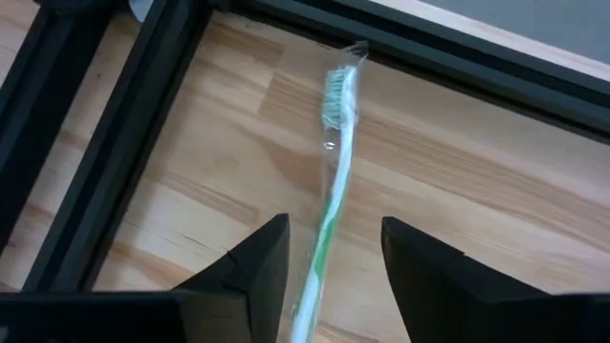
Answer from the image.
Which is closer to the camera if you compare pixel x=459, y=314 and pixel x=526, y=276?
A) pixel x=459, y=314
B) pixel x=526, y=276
A
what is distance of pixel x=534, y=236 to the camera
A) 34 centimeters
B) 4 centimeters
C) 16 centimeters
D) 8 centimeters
C
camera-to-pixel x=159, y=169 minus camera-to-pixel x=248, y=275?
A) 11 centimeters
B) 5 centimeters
A
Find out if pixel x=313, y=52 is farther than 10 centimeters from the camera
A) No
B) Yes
B
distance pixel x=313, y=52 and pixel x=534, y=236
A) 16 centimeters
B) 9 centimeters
A
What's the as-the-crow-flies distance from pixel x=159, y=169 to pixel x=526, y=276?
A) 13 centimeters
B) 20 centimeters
B
